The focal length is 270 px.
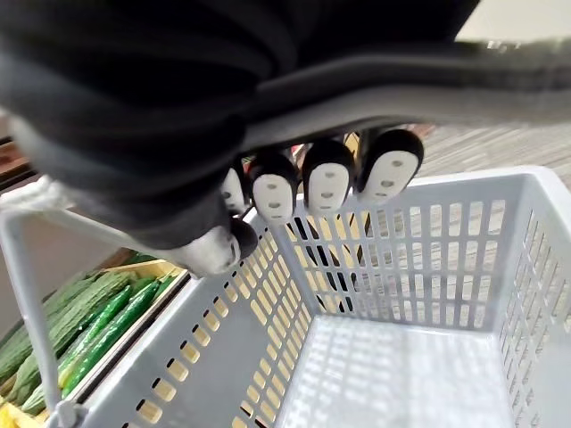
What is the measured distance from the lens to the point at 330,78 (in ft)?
0.202

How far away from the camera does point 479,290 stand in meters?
0.277

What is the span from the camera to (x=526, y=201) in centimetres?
21.0

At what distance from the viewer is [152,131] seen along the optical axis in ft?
0.181

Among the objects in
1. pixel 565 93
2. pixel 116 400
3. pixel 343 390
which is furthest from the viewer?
pixel 343 390

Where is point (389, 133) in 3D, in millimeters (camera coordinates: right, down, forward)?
(32, -26, 78)

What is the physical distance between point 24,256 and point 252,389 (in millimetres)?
226

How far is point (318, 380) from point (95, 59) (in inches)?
14.41

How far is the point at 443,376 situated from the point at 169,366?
0.277 metres

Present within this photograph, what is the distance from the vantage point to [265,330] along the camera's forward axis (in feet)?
0.893

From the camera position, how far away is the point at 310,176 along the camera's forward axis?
85 mm

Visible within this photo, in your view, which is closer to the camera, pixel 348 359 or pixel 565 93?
pixel 565 93

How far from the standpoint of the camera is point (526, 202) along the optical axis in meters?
0.209

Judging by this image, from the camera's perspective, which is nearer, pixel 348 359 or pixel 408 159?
pixel 408 159

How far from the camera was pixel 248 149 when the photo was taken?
0.078 metres

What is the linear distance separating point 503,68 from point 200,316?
21.6cm

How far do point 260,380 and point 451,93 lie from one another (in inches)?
11.49

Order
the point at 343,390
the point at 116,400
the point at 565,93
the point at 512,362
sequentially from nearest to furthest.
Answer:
1. the point at 565,93
2. the point at 116,400
3. the point at 512,362
4. the point at 343,390

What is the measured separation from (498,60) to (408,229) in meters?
0.222

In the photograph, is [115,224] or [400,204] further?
[400,204]

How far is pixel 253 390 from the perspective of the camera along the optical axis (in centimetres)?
26.9

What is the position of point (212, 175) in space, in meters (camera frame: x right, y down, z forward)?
(-0.017, -0.012, 0.068)

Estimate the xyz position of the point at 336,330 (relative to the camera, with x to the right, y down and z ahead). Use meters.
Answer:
(0.077, 0.141, 0.355)
